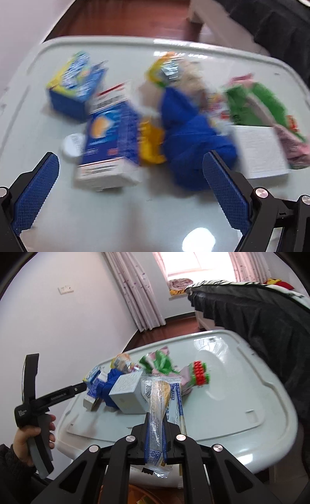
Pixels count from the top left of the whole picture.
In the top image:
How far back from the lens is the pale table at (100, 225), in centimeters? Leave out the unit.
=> 16.2
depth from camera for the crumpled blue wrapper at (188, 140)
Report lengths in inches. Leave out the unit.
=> 6.7
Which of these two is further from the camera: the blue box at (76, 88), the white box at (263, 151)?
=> blue box
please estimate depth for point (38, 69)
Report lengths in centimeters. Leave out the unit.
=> 27.0
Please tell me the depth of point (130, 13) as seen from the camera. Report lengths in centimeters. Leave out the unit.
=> 129.6
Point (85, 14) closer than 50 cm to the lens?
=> No
